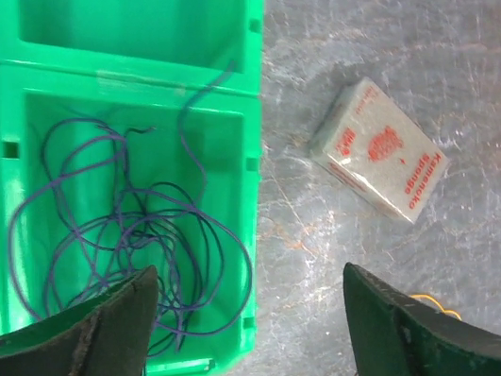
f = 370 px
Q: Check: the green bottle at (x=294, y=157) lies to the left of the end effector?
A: no green bottle visible
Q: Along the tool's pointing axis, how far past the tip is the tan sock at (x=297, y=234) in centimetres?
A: no tan sock in view
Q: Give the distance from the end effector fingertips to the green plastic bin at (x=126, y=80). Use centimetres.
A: about 10.5 centimetres
